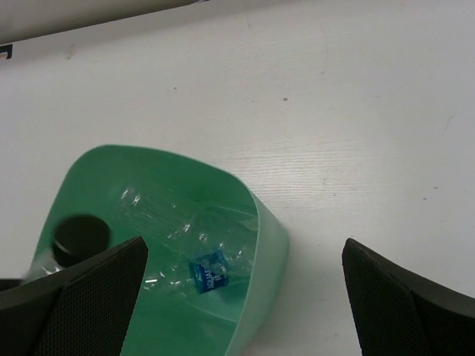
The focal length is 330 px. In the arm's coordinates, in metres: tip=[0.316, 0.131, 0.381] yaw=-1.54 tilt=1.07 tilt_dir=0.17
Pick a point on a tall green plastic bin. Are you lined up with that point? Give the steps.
Tall green plastic bin: at (181, 342)
Where the gripper would land if it went straight down: (314, 258)
Offset right in the image ≈ -0.151 m
Offset up in the image ≈ -0.102 m
Image right, in the arm's axes = (cos(yaw), sin(yaw)) = (cos(-1.54), sin(-1.54)) = (0.031, -1.000)
Image up, in the arm's axes = (-sin(yaw), cos(yaw)) = (1.000, 0.031)
Move = offset right * image right + offset up * image up = -0.151 * (0.031, -1.000) + (-0.102) * (1.000, 0.031) = (-0.107, 0.148) m
Target = tip + move = (0.316, 0.131) + (-0.107, 0.148) = (0.209, 0.279) m
Length of the move = sqrt((-0.107)^2 + 0.148^2) = 0.183 m
Lined up (within 0.02 m)? 0.183 >= 0.02, so no
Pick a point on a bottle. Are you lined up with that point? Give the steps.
Bottle: at (212, 245)
Where the gripper would land if it went straight down: (314, 258)
Offset right in the image ≈ -0.118 m
Offset up in the image ≈ 0.016 m
Image right, in the arm's axes = (cos(yaw), sin(yaw)) = (cos(-1.54), sin(-1.54)) = (0.031, -1.000)
Image up, in the arm's axes = (-sin(yaw), cos(yaw)) = (1.000, 0.031)
Move = offset right * image right + offset up * image up = -0.118 * (0.031, -1.000) + 0.016 * (1.000, 0.031) = (0.012, 0.118) m
Target = tip + move = (0.316, 0.131) + (0.012, 0.118) = (0.328, 0.249) m
Length of the move = sqrt(0.012^2 + 0.118^2) = 0.119 m
Lined up (within 0.02 m)? 0.119 >= 0.02, so no
